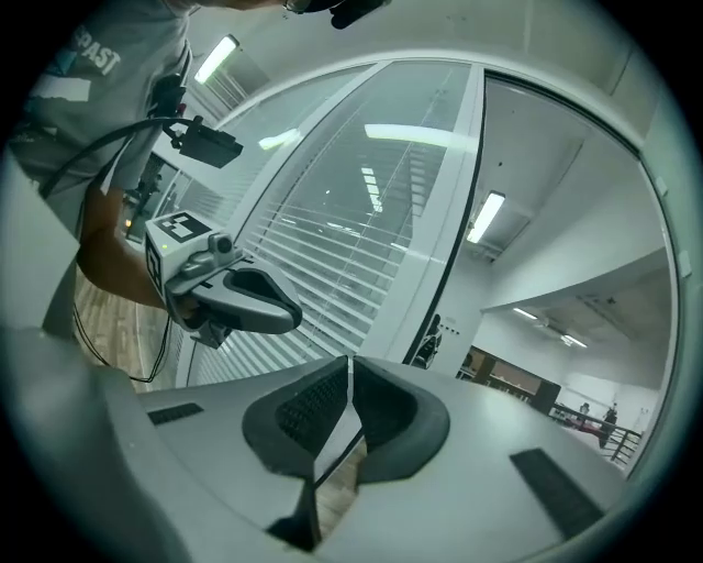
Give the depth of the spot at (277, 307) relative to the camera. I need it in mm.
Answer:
155 mm
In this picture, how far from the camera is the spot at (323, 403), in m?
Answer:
0.083 m
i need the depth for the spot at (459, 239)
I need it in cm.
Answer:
30.2 cm
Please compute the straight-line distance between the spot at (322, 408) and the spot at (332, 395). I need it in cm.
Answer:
1.0 cm
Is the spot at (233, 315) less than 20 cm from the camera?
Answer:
Yep
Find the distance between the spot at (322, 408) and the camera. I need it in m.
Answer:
0.082 m
